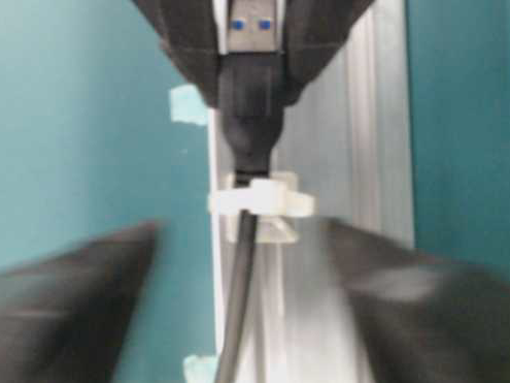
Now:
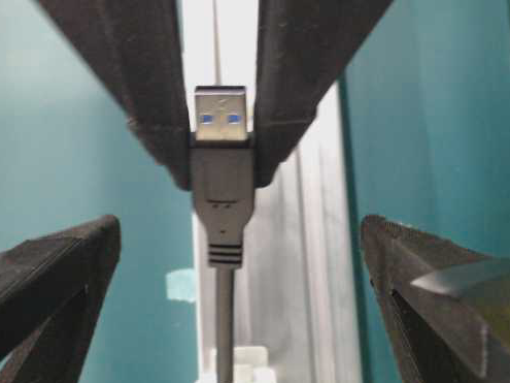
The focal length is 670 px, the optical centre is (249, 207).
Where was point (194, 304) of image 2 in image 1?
[205, 128]
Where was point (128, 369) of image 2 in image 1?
[126, 202]
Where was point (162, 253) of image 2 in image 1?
[165, 64]
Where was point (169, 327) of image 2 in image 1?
[175, 154]
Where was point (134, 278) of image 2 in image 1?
[131, 94]
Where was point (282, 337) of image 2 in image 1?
[316, 160]
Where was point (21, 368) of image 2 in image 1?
on the gripper
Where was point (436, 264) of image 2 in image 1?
on the gripper
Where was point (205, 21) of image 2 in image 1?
out of view
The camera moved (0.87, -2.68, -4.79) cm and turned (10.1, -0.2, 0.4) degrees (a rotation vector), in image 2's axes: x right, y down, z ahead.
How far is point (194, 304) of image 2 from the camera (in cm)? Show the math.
Same point in image 1: (205, 128)
Lens distortion: small
Without the rotation = (205, 128) rotated by (-10.1, 0.2, -0.4) degrees = (207, 247)
Shift in y = 247 - 304 = -57 px
Pixels from centre = 247 - 207 = 40 px
Depth = (focal length * move down - pixels from centre * move ahead) / shift = (670 * (-2.68) - 40 * (-4.79)) / (-57) = (-1795.6 - (-191.6)) / (-57) = -1604 / (-57) = 28.1 cm
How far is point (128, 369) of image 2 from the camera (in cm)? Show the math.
Same point in image 1: (126, 202)
Lens distortion: small
Without the rotation = (126, 202) rotated by (-10.1, 0.2, -0.4) degrees = (127, 322)
Shift in y = 322 - 369 = -47 px
Pixels from centre = 322 - 207 = 115 px
Depth = (focal length * move down - pixels from centre * move ahead) / shift = (670 * (-2.68) - 115 * (-4.79)) / (-47) = (-1795.6 - (-550.85)) / (-47) = -1244.75 / (-47) = 26.5 cm
